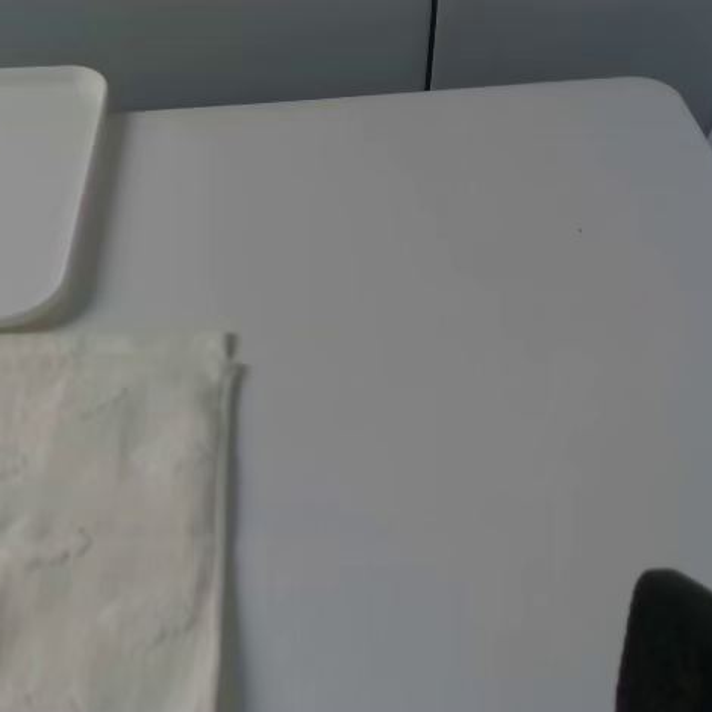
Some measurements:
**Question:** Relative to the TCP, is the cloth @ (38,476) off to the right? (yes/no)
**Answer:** no

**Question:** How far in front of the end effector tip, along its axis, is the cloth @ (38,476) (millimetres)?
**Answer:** 296

